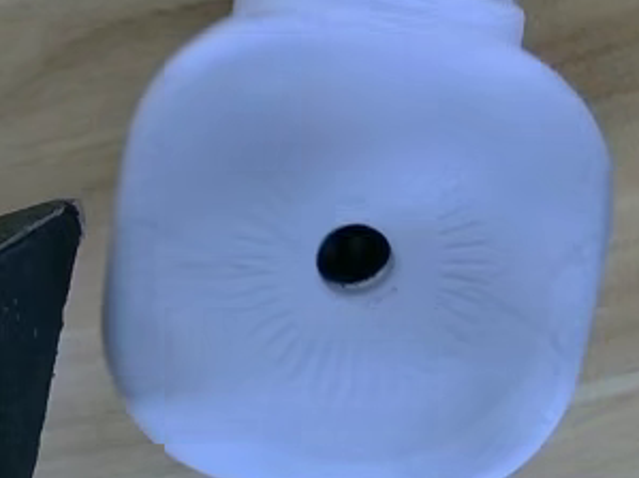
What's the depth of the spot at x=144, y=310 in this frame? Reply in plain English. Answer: Roughly 90 mm.
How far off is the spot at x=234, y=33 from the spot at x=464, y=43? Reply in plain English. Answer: roughly 25 mm
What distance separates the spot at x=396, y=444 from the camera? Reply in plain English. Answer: Its depth is about 95 mm.
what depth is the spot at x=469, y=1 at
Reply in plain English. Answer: About 89 mm from the camera.
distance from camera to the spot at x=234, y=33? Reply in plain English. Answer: Depth: 86 mm.
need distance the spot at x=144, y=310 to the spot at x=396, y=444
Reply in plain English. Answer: Approximately 31 mm.
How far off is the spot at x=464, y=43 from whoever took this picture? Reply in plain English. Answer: Around 88 mm.
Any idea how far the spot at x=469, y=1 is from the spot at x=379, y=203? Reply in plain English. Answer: I'd say 24 mm.
